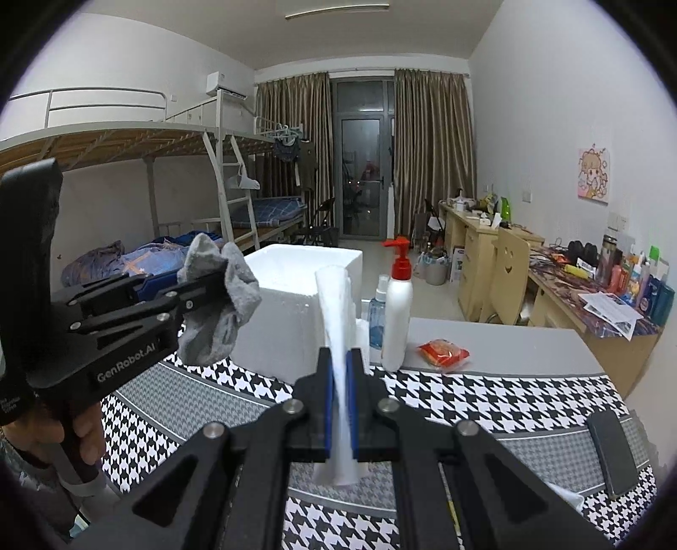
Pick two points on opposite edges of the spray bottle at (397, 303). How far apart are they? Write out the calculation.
Real size ~ 3.5 cm
Endpoints: (385, 303), (411, 304)
Size in the image = sqrt((411 - 385)**2 + (304 - 303)**2) = 26 px
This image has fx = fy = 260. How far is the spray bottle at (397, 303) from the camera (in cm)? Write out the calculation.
Distance from the camera = focal length * real size / size in the image = 260 * 3.5 / 26 = 35.0 cm
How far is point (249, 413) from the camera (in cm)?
31.0
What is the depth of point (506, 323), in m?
1.01
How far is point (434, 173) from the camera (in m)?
3.19
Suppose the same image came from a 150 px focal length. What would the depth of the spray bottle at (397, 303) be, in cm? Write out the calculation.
Distance from the camera = focal length * real size / size in the image = 150 * 3.5 / 26 = 20.2 cm
